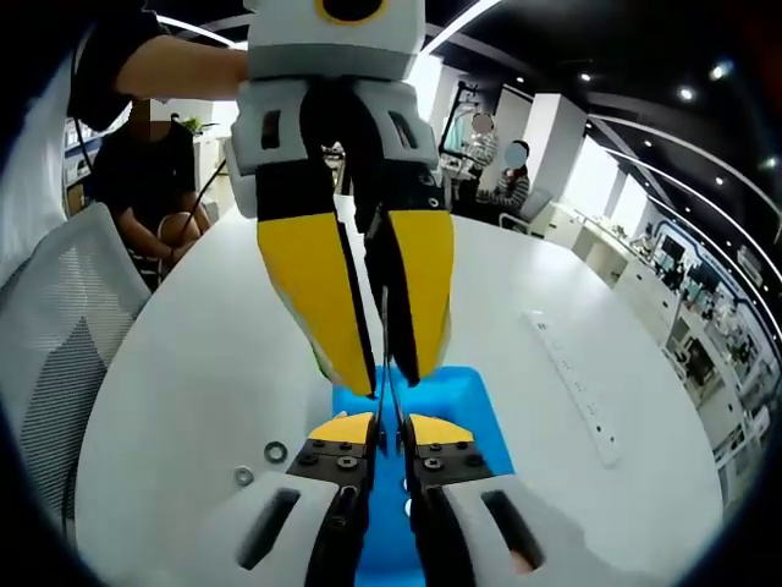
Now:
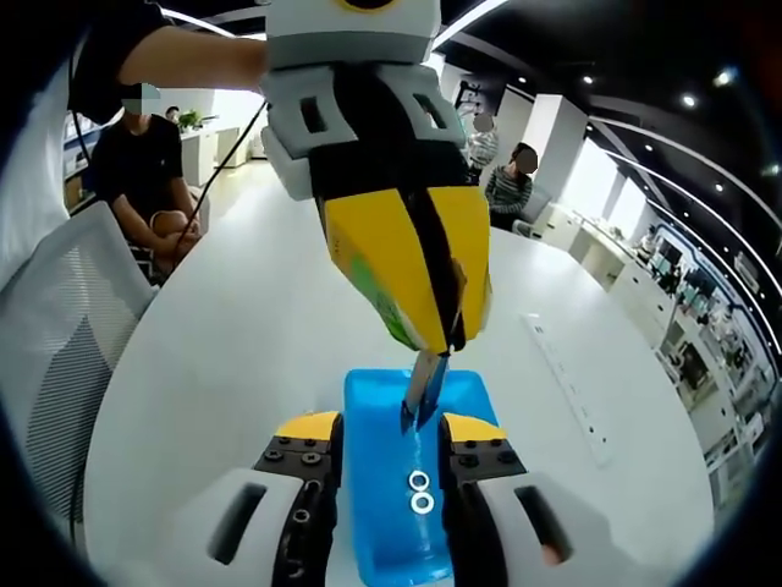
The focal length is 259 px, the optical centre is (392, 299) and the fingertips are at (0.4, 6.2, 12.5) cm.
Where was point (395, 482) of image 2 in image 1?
[386, 485]
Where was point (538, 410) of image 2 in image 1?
[541, 408]
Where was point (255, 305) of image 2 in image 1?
[251, 305]
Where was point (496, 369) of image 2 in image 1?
[496, 367]
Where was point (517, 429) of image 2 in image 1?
[517, 429]
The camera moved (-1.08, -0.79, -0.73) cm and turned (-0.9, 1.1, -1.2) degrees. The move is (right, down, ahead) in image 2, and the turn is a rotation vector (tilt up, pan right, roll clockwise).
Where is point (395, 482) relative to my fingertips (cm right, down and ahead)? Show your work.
Match in image 1: (386, 485)
Lens distortion: too large to triangulate
Depth by eye: about 17.2 cm
Right of the camera: about 0.2 cm
Down from the camera: about 14.9 cm
From the fingertips = (right, down, depth) - fingertips = (0.2, 14.9, 17.2) - (0.4, 6.2, 12.5) = (-0.2, 8.7, 4.7) cm
If I closed now, would that point be between the fingertips? no
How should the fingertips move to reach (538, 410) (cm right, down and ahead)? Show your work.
Match in image 1: (541, 408)
Lens distortion: too large to triangulate
Depth by eye: about 26.2 cm
Right of the camera: about 18.0 cm
Down from the camera: about 13.8 cm
From the fingertips = (right, down, depth) - fingertips = (18.0, 13.8, 26.2) - (0.4, 6.2, 12.5) = (17.6, 7.6, 13.7) cm
If I closed now, would that point be between the fingertips? no
